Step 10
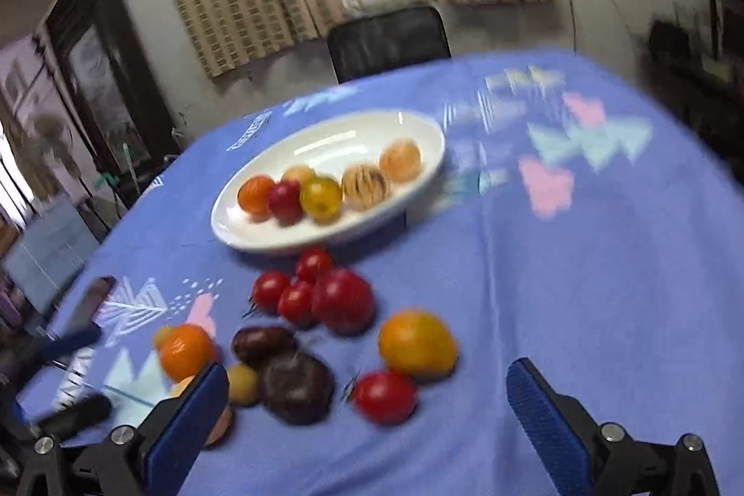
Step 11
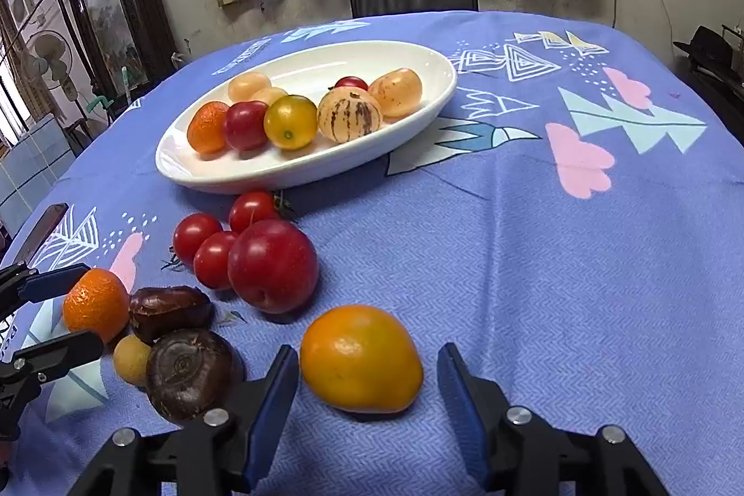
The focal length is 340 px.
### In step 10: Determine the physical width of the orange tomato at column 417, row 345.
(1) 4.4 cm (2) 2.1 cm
(1)

